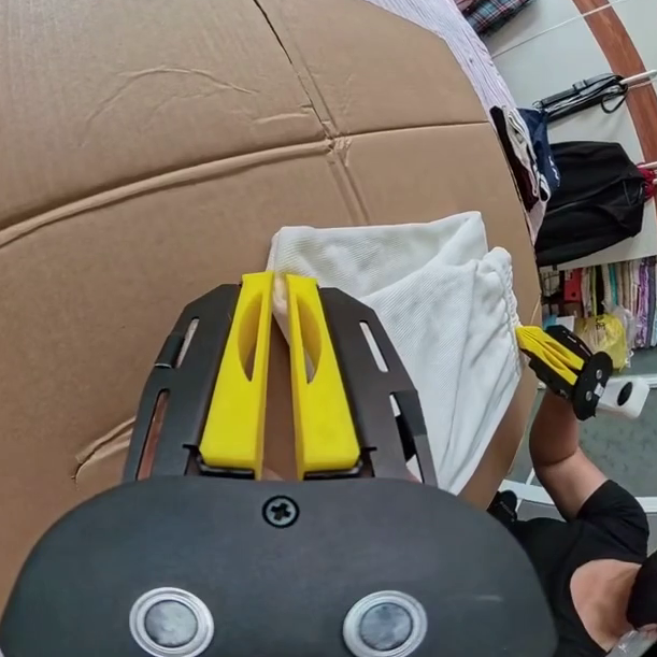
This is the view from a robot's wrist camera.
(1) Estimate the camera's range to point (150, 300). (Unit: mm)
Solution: 175 millimetres
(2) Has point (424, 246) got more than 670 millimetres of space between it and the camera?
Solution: no
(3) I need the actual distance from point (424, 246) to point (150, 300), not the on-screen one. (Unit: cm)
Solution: 30.5 centimetres
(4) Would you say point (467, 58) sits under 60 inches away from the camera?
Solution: yes
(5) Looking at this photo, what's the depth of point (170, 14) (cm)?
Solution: 15.3 centimetres
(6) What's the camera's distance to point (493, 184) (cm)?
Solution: 64.8 centimetres
